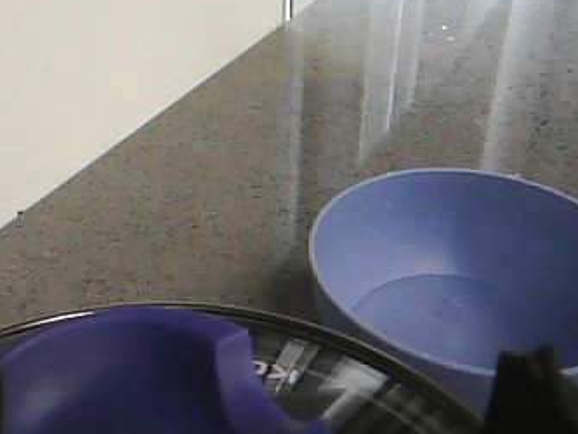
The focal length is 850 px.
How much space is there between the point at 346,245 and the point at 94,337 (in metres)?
0.27

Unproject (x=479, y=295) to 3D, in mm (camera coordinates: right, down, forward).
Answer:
(96, 39, 440)

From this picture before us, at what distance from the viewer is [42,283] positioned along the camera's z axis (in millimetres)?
446

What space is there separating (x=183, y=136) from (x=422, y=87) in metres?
0.20

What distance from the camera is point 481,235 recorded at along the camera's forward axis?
0.44 m

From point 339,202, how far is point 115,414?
266 millimetres

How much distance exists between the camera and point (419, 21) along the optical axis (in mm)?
766

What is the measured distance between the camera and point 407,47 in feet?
2.35

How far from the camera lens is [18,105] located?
18.25 inches

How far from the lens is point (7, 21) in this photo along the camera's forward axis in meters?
0.44

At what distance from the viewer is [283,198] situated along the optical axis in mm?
523

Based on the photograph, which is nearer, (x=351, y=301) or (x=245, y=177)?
(x=351, y=301)

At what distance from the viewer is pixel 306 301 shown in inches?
17.74

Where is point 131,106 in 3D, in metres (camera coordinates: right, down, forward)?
(-0.106, -0.074, 0.566)

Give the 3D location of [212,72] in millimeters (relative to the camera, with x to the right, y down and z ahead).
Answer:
(-59, -112, 654)

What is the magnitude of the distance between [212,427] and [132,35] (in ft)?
1.42

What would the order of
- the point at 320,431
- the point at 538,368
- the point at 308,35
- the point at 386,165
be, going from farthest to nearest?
the point at 308,35, the point at 386,165, the point at 320,431, the point at 538,368

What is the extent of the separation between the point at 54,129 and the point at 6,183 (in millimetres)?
45

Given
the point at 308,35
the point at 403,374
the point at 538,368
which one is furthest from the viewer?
the point at 308,35

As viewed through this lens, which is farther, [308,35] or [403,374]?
[308,35]

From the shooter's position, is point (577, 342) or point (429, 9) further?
point (429, 9)

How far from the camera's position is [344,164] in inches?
22.05

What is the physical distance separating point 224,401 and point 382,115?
0.49 metres
